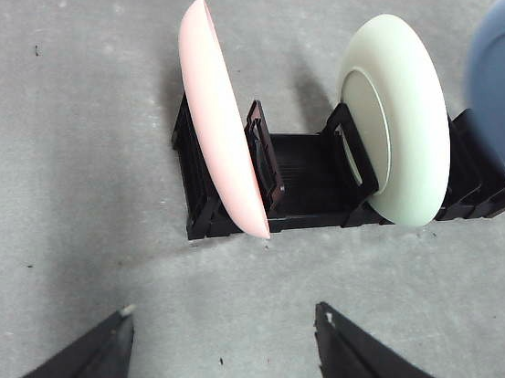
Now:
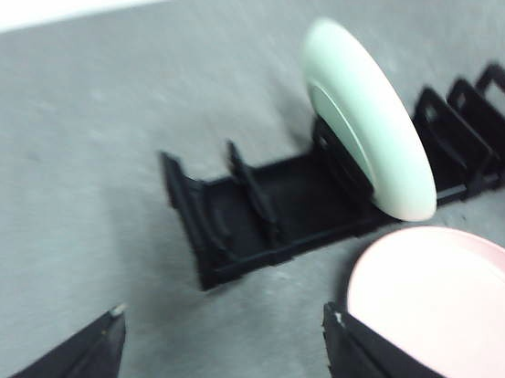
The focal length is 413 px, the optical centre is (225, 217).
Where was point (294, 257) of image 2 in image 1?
[282, 230]
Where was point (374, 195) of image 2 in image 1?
[376, 193]
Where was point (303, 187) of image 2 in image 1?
[304, 167]
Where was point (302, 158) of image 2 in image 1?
[311, 137]
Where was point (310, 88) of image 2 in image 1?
[348, 75]
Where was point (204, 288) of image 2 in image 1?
[190, 236]
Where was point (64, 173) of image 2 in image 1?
[66, 78]
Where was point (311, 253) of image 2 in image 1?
[297, 231]
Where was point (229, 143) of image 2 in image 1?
[256, 103]
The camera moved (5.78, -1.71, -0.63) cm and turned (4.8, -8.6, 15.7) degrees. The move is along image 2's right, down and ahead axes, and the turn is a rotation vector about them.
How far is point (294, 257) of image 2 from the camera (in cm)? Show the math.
In image 1: (282, 230)
Lens distortion: small
Without the rotation = (282, 230) rotated by (-4.8, 8.6, -15.7) degrees = (353, 240)
Shift in x = 353 − 294 = 59 px
Pixels from centre = 353 − 225 = 128 px
Depth = (focal length × move right − pixels from centre × move ahead) / shift = (413 × 5.78 − 128 × (-0.63)) / 59 = (2387.14 − (-80.64)) / 59 = 2467.78 / 59 = 41.8 cm
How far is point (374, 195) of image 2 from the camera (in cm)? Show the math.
In image 1: (376, 193)
Lens distortion: small
Without the rotation = (376, 193) rotated by (-4.8, 8.6, -15.7) degrees = (441, 176)
Shift in x = 441 − 374 = 67 px
Pixels from centre = 441 − 225 = 216 px
Depth = (focal length × move right − pixels from centre × move ahead) / shift = (413 × 5.78 − 216 × (-0.63)) / 67 = (2387.14 − (-136.08)) / 67 = 2523.22 / 67 = 37.7 cm
